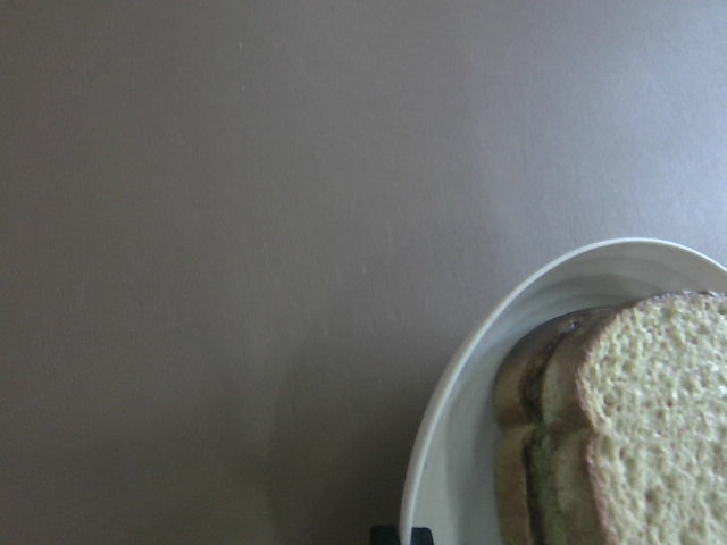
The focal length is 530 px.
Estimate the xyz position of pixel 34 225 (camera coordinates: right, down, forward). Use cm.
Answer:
(-10.9, -1.7, 17.5)

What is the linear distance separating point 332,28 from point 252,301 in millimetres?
129

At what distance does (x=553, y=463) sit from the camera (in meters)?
0.16

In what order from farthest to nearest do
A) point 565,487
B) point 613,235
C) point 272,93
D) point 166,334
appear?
point 613,235, point 272,93, point 166,334, point 565,487

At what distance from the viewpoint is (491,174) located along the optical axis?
9.83 inches

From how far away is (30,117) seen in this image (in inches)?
7.14

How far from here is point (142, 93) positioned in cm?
19.8

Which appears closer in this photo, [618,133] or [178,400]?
[178,400]

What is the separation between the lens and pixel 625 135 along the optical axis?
290mm

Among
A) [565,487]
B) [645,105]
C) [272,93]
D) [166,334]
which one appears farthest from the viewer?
[645,105]

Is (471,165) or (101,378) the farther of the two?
(471,165)

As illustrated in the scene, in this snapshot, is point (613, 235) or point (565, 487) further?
point (613, 235)

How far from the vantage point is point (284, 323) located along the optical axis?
0.648 ft

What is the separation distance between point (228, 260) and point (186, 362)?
0.130 ft

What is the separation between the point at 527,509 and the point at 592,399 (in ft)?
0.13

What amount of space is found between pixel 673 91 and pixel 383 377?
0.26 meters

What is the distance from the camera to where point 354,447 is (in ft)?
0.65

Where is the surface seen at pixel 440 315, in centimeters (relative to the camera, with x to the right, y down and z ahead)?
(3.2, 1.7, 22.3)

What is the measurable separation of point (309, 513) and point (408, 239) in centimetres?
11.4

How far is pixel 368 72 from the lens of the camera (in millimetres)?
237

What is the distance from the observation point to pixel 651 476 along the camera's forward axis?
15.9 cm

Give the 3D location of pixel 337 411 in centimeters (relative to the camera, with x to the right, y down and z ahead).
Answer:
(-1.0, 5.1, 19.7)

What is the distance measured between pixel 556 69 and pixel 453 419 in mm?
202
